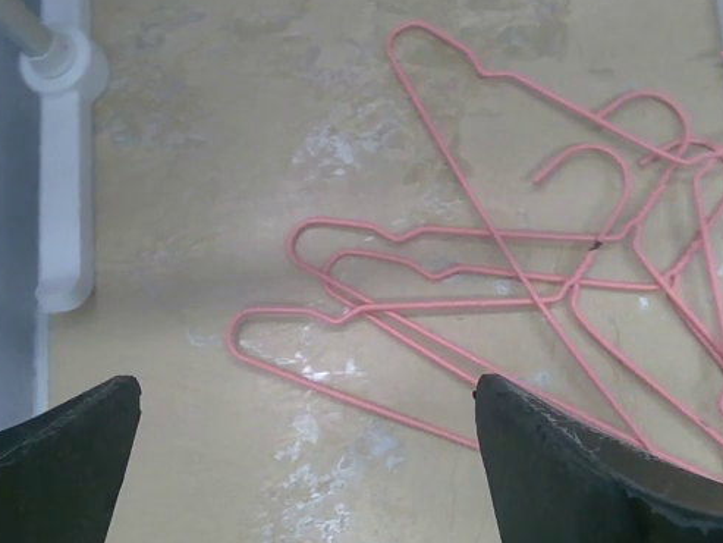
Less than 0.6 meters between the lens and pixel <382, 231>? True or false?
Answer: True
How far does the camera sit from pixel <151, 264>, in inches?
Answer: Close to 15.9 inches.
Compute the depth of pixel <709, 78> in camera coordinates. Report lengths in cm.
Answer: The depth is 40.3 centimeters.
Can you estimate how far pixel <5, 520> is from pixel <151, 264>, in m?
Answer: Straight line: 0.338 meters.
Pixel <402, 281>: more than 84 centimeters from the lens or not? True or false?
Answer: False
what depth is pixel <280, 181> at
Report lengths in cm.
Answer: Somewhere near 40.9 centimeters.
